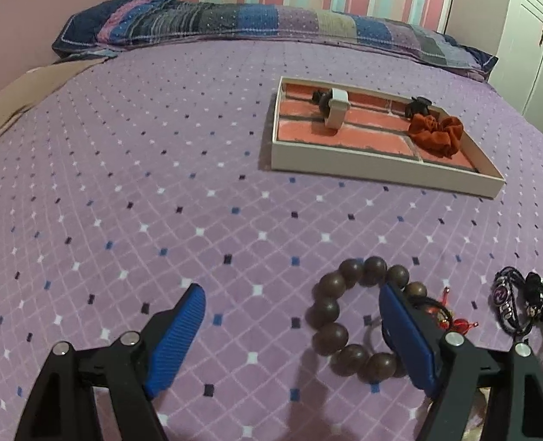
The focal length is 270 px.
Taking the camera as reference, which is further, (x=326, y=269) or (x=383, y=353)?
(x=326, y=269)

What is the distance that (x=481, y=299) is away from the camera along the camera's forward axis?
0.18 m

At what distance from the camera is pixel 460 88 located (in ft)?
2.33

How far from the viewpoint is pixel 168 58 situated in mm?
667

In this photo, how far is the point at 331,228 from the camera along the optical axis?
0.23 m

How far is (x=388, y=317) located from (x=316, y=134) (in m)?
0.30

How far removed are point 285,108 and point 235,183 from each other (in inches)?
7.92

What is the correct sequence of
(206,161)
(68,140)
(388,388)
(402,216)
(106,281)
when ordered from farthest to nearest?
(68,140) > (206,161) > (402,216) > (106,281) > (388,388)

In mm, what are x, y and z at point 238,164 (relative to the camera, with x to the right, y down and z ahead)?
(-38, -63, 293)

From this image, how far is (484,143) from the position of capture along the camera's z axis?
16.05 inches

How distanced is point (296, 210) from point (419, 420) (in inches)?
8.05

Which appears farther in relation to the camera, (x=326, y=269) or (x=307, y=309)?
(x=326, y=269)

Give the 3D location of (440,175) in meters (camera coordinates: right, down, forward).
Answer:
(0.202, -0.053, 0.271)

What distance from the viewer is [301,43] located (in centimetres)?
85.2

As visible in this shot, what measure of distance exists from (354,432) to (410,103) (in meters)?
0.51

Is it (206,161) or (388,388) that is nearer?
(388,388)

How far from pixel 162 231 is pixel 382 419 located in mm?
222

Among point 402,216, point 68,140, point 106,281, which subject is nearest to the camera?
point 106,281

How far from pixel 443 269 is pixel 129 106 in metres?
0.54

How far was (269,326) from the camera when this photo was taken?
17.1cm

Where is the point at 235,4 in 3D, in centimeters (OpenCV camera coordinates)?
(-22.3, -115.7, 107.5)

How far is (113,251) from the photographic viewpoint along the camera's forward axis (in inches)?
7.82

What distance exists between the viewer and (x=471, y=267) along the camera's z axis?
0.658ft
